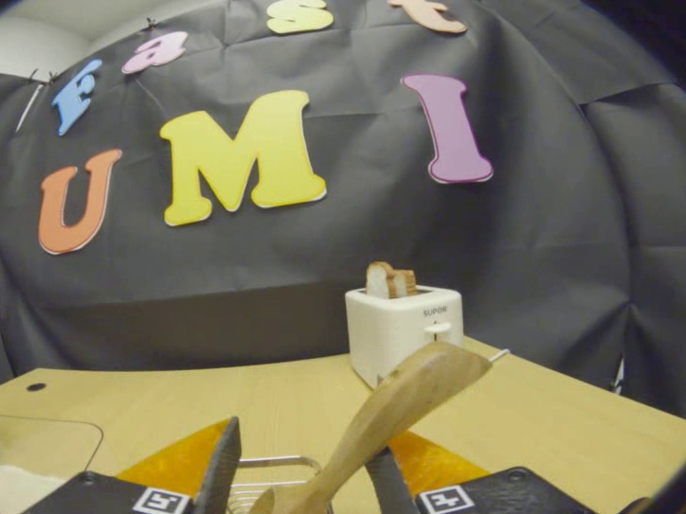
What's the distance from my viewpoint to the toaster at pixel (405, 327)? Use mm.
I'd say 376 millimeters.

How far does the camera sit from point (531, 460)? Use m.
Its depth is about 0.202 meters.

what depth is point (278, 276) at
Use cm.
Its depth is about 59.2 centimeters.

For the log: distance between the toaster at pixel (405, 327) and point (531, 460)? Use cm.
They're about 24.2 centimeters apart.

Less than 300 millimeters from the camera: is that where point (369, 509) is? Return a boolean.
True

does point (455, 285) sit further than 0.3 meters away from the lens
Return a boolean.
True

